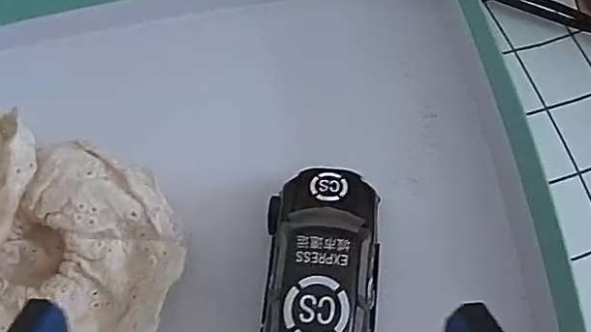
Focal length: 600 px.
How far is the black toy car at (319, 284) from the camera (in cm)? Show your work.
True span ≈ 3.2 cm
Edges: (267, 281), (376, 289)
Span in pixels = √((376 − 267)² + (289 − 281)²) = 109 px
Distance from the camera = focal length × true span / span in pixels = 600 × 3.2 / 109 = 17.6 cm
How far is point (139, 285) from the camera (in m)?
0.170
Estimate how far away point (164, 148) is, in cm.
22.3
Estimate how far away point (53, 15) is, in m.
0.253
